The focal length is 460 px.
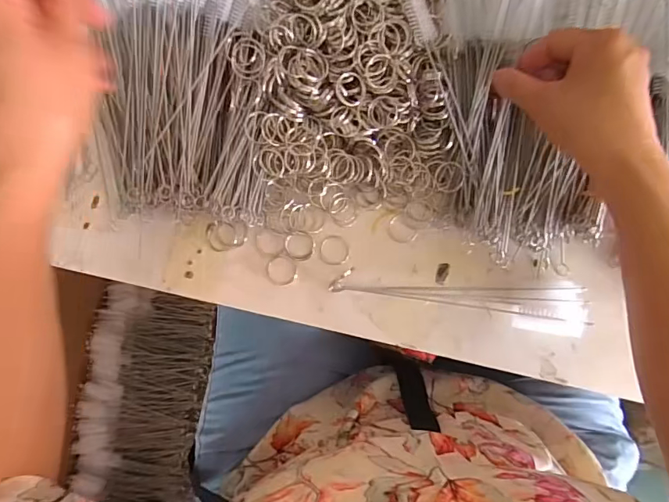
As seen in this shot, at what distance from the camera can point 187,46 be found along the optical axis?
350 mm

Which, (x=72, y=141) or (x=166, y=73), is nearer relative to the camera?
(x=72, y=141)

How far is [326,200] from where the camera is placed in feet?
1.229

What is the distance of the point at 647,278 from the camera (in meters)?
0.284

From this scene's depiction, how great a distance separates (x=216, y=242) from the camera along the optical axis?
0.381m

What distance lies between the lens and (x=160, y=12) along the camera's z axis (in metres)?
0.343

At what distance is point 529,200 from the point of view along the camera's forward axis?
0.369 metres

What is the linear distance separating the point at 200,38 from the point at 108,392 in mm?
715

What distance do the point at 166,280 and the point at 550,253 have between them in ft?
1.049

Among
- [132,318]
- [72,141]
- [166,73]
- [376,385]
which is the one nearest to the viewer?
[72,141]

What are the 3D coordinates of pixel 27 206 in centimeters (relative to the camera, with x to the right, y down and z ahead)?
(-15.0, -2.2, 22.4)

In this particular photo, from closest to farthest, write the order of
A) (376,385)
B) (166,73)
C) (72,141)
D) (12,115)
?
(12,115), (72,141), (166,73), (376,385)

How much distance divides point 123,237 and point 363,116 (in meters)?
0.218

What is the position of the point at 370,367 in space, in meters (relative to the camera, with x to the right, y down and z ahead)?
(0.036, 0.117, 0.462)

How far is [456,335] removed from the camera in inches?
15.01

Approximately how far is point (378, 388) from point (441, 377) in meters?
0.062

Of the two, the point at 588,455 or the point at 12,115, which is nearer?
the point at 12,115

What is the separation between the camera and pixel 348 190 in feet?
1.260

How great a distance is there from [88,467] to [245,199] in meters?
0.749

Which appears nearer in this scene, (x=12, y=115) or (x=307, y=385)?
(x=12, y=115)

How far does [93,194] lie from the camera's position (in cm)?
37.7

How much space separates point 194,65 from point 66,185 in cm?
14.4

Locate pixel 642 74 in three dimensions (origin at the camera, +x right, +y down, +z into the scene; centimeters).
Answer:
(19.1, -10.9, 28.5)
